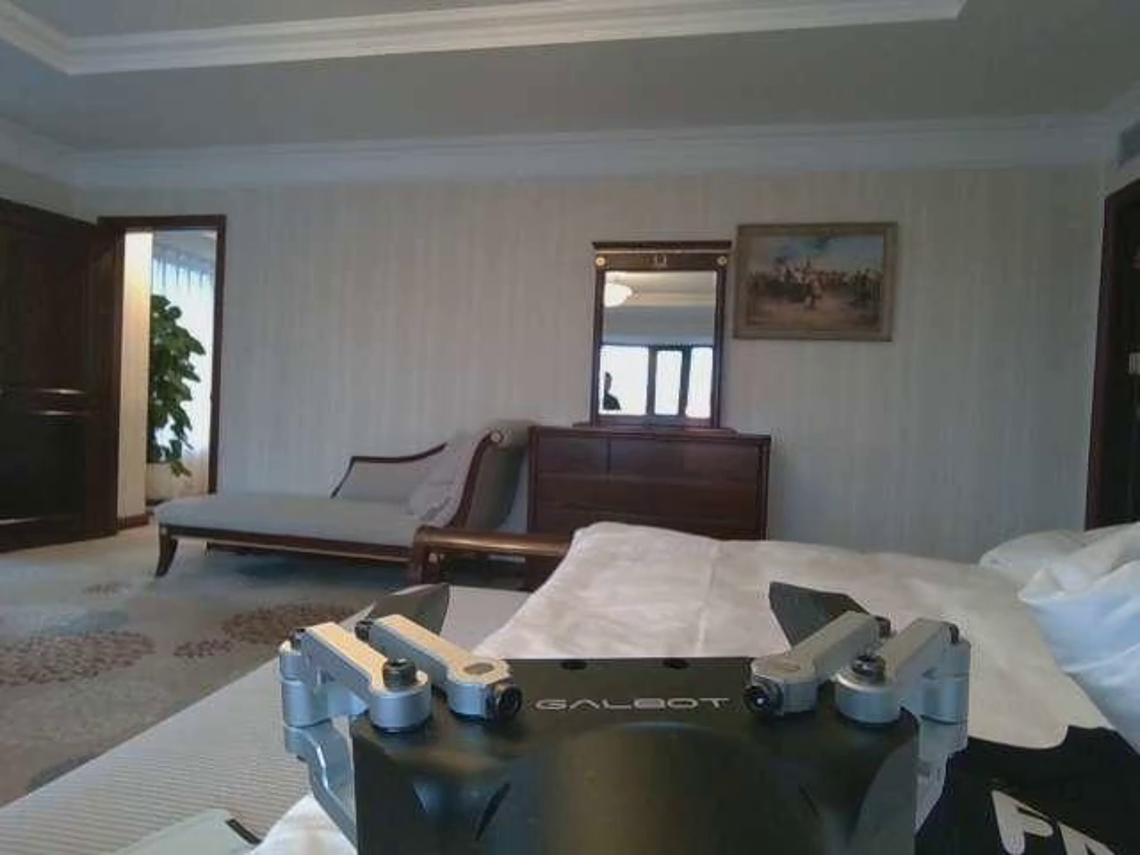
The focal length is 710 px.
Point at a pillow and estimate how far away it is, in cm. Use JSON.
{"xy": [1082, 597], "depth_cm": 50.6}
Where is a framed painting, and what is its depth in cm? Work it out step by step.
Position in the image: (813, 280)
Opposite edges: (734, 281), (893, 281)
Size in pixels = 893 - 734 = 159 px
Real size ≈ 78.8 cm
Distance = focal length · real size / size in pixels = 710 · 78.8 / 159 = 351.9 cm
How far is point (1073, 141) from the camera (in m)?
3.38
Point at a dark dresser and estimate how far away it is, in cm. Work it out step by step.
Position in the image: (699, 481)
Opposite edges: (530, 478), (767, 485)
Size in pixels = √((767 - 530)² + (485 - 478)²) = 237 px
Real size ≈ 112.1 cm
Distance = focal length · real size / size in pixels = 710 · 112.1 / 237 = 335.8 cm
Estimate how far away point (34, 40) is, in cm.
312.2
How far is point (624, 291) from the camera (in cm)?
376.7
